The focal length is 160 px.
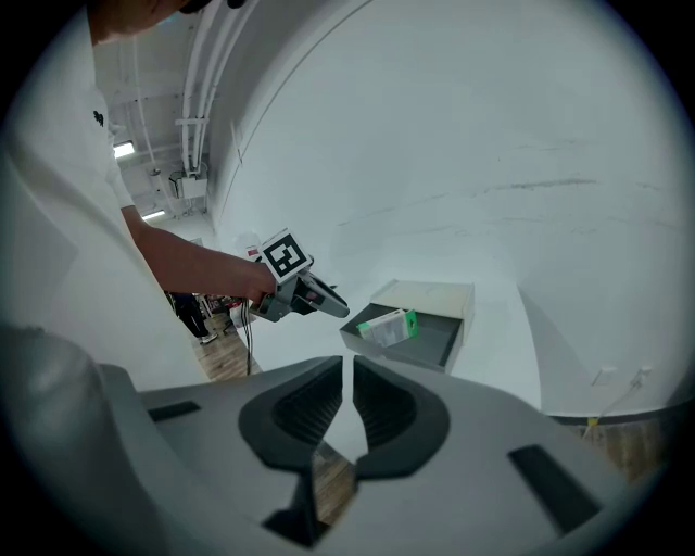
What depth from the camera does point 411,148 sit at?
1.479 ft

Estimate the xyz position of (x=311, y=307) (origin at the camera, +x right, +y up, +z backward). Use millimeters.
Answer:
(-76, -65, -331)

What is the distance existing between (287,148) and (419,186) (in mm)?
849

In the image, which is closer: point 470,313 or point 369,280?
point 470,313

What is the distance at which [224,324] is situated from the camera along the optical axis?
103.75 inches

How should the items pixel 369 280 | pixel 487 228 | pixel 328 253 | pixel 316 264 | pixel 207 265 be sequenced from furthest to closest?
pixel 316 264 > pixel 328 253 > pixel 369 280 > pixel 487 228 > pixel 207 265

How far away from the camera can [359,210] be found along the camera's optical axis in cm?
67.6

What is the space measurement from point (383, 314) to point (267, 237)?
138.3cm

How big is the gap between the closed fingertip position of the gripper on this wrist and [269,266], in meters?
0.184

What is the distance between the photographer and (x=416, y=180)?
48.7 centimetres

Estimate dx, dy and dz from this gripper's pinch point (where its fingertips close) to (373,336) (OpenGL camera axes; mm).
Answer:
(57, -66, -208)

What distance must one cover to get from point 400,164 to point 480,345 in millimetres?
585

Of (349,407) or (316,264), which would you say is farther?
(316,264)

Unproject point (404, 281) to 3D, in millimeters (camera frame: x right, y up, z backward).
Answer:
(171, -16, -481)

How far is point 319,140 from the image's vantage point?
665mm

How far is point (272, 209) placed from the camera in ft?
3.866

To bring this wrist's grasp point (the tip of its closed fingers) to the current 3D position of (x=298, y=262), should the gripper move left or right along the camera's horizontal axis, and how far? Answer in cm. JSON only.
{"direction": "left", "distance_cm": 6.9}

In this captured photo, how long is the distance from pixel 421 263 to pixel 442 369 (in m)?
0.451

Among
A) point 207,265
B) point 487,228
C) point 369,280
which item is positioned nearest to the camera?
point 207,265

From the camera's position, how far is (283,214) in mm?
1084

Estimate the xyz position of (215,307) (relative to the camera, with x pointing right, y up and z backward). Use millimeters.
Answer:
(-2457, -586, -2554)

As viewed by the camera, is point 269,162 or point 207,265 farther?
point 269,162

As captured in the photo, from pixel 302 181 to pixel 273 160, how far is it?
1.312ft

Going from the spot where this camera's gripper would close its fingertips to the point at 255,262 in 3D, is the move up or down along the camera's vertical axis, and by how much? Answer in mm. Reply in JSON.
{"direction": "up", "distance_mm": 78}

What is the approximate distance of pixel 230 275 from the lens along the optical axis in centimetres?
23.5

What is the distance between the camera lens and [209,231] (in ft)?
12.347

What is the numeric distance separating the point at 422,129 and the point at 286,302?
25.05 inches
